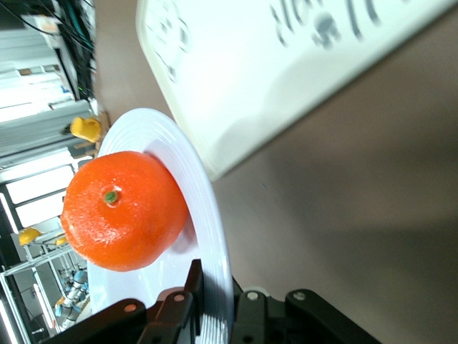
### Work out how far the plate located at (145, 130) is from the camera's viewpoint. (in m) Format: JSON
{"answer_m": 0.181}

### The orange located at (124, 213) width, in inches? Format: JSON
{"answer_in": 2.8}

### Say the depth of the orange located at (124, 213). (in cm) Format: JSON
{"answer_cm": 15.1}

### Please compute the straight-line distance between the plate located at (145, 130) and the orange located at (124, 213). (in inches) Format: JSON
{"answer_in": 2.3}

